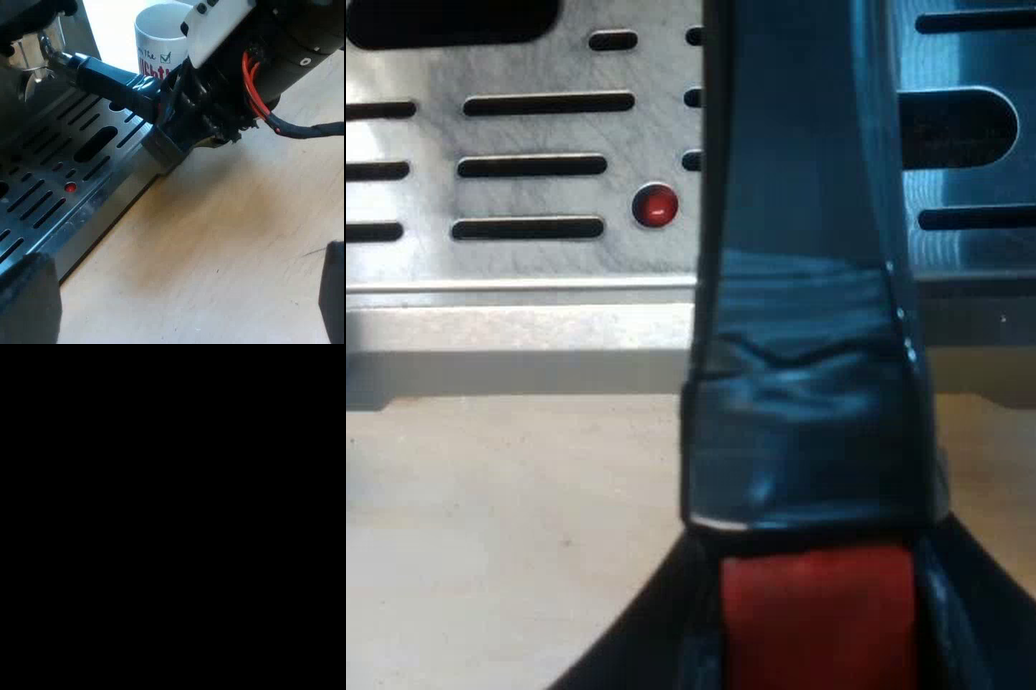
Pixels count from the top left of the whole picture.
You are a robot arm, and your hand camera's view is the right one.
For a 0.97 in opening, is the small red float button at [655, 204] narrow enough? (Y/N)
Y
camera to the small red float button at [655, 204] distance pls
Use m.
0.206 m
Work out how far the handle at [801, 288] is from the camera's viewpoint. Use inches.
3.6 in
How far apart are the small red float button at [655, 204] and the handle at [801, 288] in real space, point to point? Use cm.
12.4 cm
